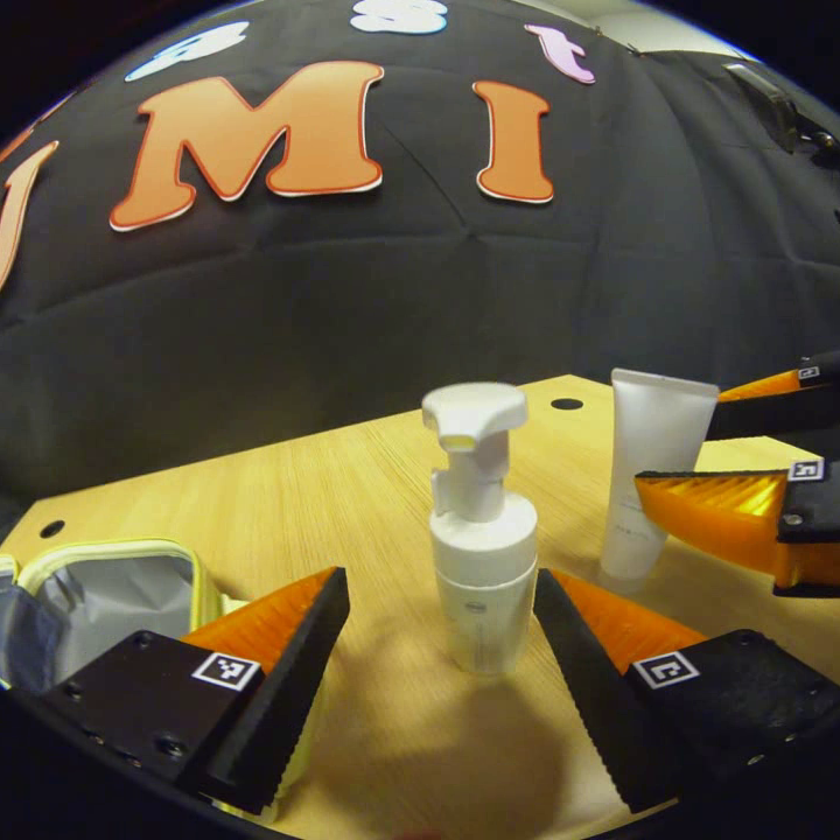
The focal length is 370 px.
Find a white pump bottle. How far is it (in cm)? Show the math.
Position in the image: (482, 536)
Edge pixels: (431, 532), (537, 525)
Apparent span = sqrt((537 - 431)^2 + (532 - 525)^2) = 106 px
Real span ≈ 4.0 cm
Distance = focal length * real span / apparent span = 370 * 4.0 / 106 = 14.0 cm
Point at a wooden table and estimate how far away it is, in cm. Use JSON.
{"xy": [348, 490], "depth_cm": 42.2}
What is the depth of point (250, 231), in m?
0.384
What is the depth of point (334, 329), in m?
0.509
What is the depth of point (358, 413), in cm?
59.3
